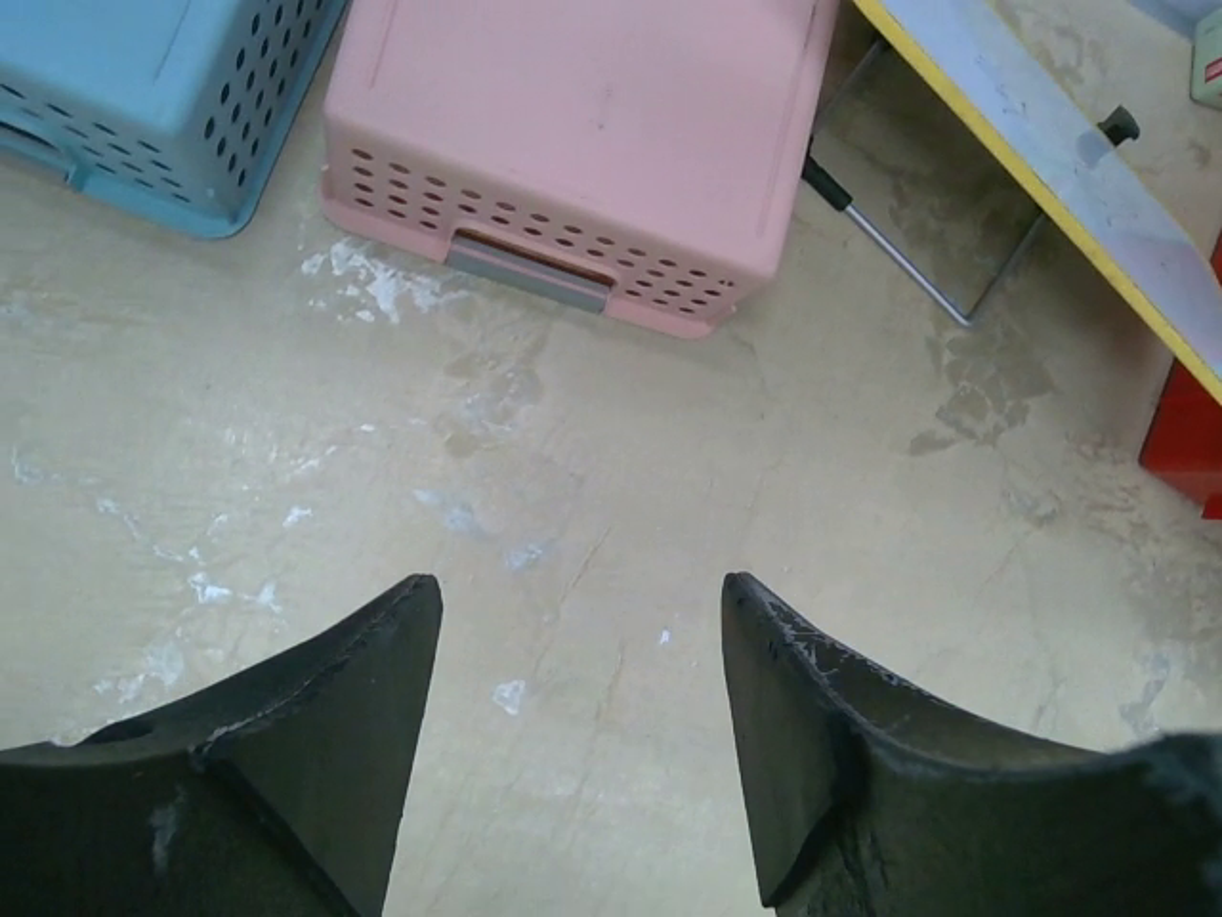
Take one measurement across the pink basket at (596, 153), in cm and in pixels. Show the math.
Real size ≈ 20.1 cm
Edge pixels: (325, 169), (799, 169)
Apparent size = 799 - 325 = 474 px
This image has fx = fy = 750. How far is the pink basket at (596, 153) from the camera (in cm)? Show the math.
Distance from the camera = focal length · real size / apparent size = 750 · 20.1 / 474 = 31.8 cm
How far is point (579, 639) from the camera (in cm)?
37.8
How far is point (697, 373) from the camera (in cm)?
39.8
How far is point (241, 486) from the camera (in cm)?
33.4
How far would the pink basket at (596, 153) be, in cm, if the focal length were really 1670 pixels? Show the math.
Distance from the camera = focal length · real size / apparent size = 1670 · 20.1 / 474 = 70.8 cm
